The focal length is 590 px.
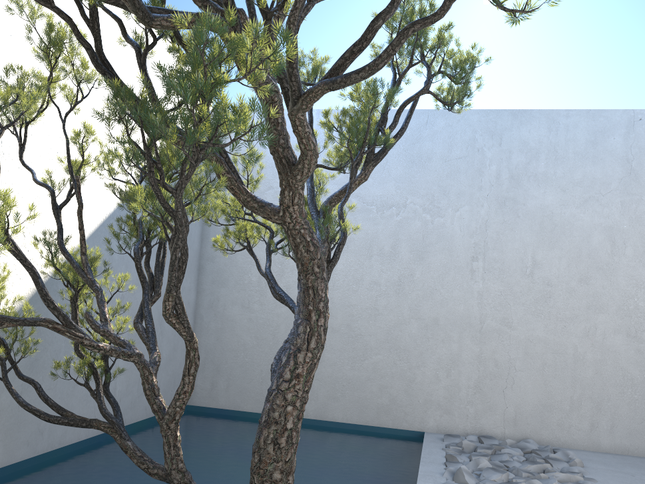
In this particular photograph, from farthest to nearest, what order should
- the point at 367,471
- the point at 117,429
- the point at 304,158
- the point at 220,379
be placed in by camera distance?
the point at 220,379, the point at 367,471, the point at 117,429, the point at 304,158

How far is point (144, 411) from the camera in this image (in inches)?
178

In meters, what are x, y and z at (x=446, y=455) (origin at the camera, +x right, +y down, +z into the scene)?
(0.86, 1.47, 3.99)

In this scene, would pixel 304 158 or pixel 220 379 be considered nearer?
pixel 304 158

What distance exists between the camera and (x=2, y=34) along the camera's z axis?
118 inches

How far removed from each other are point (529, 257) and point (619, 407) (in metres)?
1.36

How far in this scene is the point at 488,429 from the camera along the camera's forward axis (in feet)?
15.6

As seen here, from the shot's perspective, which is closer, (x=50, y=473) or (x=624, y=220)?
(x=50, y=473)

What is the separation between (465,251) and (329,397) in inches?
67.4

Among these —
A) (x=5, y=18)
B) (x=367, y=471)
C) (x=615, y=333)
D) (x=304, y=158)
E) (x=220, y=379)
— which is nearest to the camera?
(x=304, y=158)

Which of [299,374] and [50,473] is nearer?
[299,374]

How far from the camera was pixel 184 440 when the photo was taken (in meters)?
4.13

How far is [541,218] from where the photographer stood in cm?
489

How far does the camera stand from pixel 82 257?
2.41 meters

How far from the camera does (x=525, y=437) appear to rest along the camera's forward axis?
4690 millimetres

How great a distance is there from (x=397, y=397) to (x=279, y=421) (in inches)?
120

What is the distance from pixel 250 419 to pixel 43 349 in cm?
221

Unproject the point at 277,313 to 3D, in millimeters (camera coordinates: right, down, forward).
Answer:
(-405, 643, 5230)

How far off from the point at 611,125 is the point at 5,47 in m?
4.35

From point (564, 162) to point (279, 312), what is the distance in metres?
2.72

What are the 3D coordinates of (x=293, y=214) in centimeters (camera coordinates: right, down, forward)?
(-11, -11, 227)

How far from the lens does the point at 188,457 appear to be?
3.67 m

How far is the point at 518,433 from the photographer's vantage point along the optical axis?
470 centimetres
